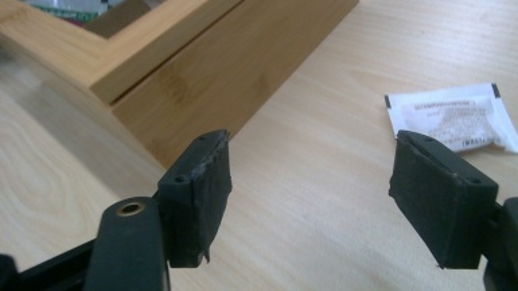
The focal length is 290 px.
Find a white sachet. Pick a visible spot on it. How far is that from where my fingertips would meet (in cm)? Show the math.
Where the fingertips would meet: pixel (308, 146), depth: about 11.2 cm
White sachet: pixel (454, 117), depth: about 17.1 cm
Forward = object depth - fingertip depth = 17.1 - 11.2 = 5.9 cm
Right of the fingertips: about 9.0 cm
Down from the fingertips: about -1.3 cm
Straight-line distance = sqrt(forward^2 + right^2 + down^2) = sqrt(5.9^2 + 9.0^2 + (-1.3)^2) = 10.8 cm
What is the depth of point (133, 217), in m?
0.062
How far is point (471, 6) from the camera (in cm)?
24.5
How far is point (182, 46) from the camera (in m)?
0.142
